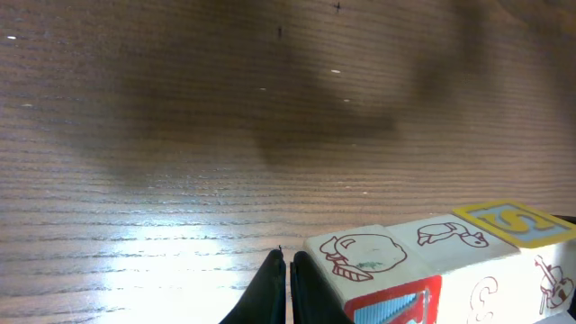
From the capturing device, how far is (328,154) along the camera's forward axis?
0.171m

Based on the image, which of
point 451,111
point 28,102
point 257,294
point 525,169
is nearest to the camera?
point 257,294

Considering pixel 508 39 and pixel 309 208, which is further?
pixel 508 39

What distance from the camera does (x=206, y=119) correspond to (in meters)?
0.145

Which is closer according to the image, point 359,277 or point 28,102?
point 359,277

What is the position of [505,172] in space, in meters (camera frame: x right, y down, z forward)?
(0.170, 0.007, 0.228)

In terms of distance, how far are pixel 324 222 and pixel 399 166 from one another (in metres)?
0.062

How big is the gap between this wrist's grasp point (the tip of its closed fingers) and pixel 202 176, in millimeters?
73

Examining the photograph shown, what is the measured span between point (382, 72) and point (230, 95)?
94 millimetres

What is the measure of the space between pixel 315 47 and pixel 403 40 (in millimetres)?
61

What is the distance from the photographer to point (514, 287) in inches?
3.47

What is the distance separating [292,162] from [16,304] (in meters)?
0.141

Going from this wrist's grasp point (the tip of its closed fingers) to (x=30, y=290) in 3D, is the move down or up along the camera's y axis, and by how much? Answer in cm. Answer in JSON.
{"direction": "down", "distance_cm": 2.3}

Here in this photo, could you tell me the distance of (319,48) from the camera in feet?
0.527

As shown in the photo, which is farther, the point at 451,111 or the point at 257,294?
the point at 451,111

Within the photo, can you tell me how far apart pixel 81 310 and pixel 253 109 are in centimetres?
12.7

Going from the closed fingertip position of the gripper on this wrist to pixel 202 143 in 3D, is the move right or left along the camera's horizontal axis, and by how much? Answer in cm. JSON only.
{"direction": "left", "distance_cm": 4.2}

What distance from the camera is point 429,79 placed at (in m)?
0.190

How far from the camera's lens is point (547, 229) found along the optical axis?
0.318 ft

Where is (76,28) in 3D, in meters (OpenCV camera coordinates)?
(-0.090, -0.057, 0.122)

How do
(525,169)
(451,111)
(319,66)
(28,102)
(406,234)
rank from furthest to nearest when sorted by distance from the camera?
(525,169) → (451,111) → (319,66) → (28,102) → (406,234)

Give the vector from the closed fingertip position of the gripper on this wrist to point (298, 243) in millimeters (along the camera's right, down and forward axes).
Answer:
(6, 14, 77)

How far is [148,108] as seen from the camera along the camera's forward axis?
13.6cm

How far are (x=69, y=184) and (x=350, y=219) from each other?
0.148 m

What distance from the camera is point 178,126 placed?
0.141m

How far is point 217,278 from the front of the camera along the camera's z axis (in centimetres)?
15.8

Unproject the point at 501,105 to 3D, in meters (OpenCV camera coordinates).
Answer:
(0.159, -0.043, 0.217)
